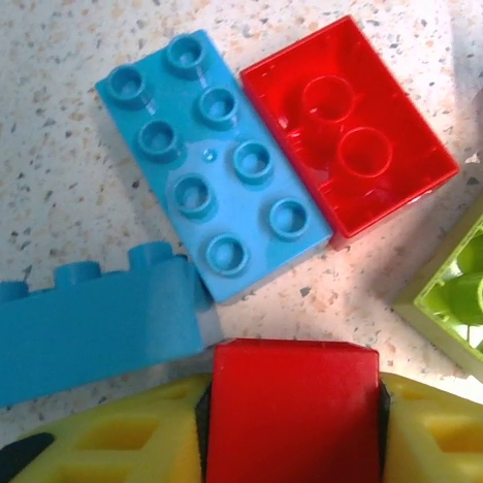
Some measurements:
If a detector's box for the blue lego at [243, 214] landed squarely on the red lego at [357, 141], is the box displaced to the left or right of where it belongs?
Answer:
right
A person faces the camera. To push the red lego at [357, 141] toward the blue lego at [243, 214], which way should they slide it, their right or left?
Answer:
right
